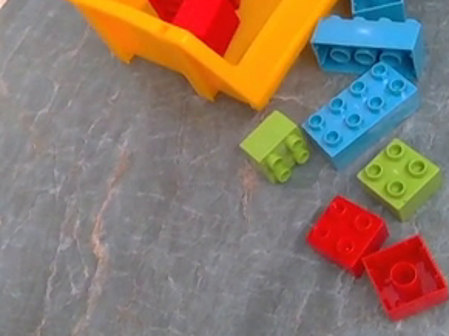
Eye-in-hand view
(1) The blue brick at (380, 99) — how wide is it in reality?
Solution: Something like 3.5 cm.
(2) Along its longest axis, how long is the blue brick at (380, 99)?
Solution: About 6.4 cm.
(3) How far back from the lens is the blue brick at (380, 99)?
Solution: Around 35.0 cm.
